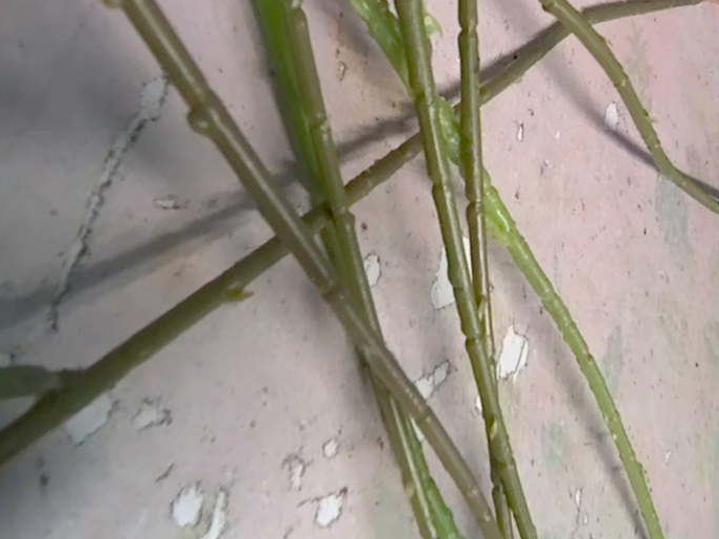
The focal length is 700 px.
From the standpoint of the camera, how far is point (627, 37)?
0.249 m

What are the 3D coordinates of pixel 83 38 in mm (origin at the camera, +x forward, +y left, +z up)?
(117, 43, 35)

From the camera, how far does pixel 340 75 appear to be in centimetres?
15.3

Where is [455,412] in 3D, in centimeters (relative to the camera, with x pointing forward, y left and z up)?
(18.8, -2.7, -3.5)

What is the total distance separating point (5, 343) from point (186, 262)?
3.0 centimetres

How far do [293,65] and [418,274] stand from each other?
0.200ft

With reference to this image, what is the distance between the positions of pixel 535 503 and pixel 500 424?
2.46 inches

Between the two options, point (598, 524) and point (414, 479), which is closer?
point (414, 479)

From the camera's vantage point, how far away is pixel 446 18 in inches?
6.92

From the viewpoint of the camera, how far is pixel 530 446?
215 millimetres

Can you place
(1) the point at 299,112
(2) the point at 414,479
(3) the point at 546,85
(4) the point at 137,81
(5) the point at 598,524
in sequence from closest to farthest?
(4) the point at 137,81, (1) the point at 299,112, (2) the point at 414,479, (3) the point at 546,85, (5) the point at 598,524

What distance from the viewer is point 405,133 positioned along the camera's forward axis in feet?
0.550

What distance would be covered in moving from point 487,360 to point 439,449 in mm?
21

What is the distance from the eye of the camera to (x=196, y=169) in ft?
0.432

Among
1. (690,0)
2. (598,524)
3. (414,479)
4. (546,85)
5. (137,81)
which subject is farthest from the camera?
(690,0)

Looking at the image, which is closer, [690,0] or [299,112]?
[299,112]

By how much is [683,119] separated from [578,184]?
0.099 metres

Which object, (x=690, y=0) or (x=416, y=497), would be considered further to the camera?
(x=690, y=0)

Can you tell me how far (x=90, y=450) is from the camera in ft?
0.404

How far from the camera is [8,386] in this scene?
11.4cm

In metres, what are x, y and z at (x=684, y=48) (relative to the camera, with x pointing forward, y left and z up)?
(0.289, -0.146, 0.091)

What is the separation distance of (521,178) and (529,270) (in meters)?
0.026

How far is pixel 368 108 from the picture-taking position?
0.524ft
